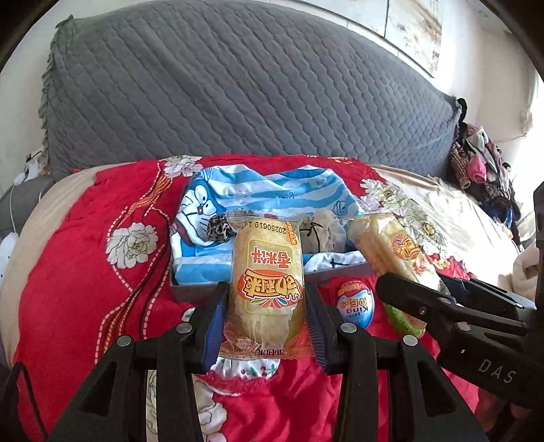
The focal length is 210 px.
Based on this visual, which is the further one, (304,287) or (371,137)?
(371,137)

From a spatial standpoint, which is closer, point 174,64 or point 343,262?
point 343,262

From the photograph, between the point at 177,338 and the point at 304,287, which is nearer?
the point at 177,338

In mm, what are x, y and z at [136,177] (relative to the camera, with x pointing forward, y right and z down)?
(390, -296, -123)

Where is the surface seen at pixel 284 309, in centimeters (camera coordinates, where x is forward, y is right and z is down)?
(10.0, 0.8, 3.8)

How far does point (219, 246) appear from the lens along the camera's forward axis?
0.922 ft

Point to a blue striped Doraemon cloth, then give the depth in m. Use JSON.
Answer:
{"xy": [238, 194], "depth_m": 0.376}

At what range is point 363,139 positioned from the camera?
729 millimetres

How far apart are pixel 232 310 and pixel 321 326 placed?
1.76 inches

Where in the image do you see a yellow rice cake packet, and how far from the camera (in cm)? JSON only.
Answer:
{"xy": [267, 272], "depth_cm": 10.9}

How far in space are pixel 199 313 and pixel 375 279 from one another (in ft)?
0.91

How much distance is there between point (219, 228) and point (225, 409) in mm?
215

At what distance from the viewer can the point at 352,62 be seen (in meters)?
0.54

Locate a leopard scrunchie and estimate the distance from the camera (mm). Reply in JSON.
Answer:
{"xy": [218, 228], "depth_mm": 270}

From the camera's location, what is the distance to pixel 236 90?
511 millimetres

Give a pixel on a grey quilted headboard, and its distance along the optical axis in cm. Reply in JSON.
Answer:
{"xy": [238, 85], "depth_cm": 50.5}

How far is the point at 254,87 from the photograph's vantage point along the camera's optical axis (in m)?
0.52

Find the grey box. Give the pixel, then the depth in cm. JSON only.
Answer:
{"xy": [190, 292], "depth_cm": 21.7}

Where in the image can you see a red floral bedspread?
(85, 272)

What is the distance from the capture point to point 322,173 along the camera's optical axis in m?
0.39

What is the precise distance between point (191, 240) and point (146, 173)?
0.28m

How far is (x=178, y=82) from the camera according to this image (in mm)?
438

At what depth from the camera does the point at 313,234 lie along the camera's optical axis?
28.0 cm
